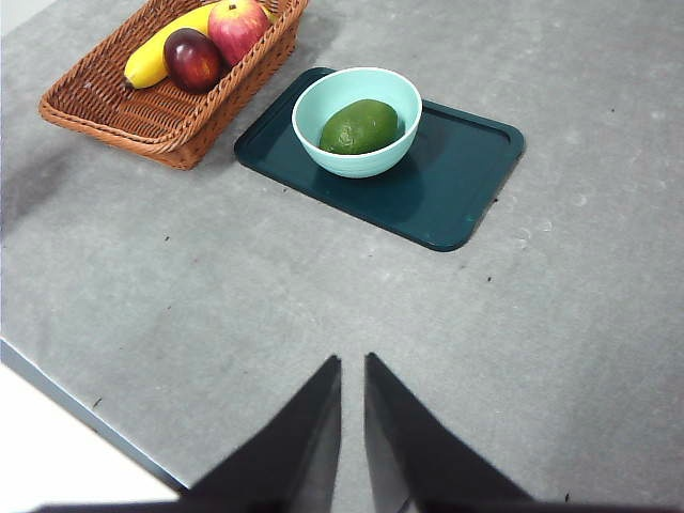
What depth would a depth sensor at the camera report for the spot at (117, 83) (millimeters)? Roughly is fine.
Its depth is about 559 mm.

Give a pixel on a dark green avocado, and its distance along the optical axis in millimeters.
(361, 126), 442 mm

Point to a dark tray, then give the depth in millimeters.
(459, 176), 461 mm

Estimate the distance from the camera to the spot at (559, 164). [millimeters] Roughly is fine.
Estimated at 462 mm.

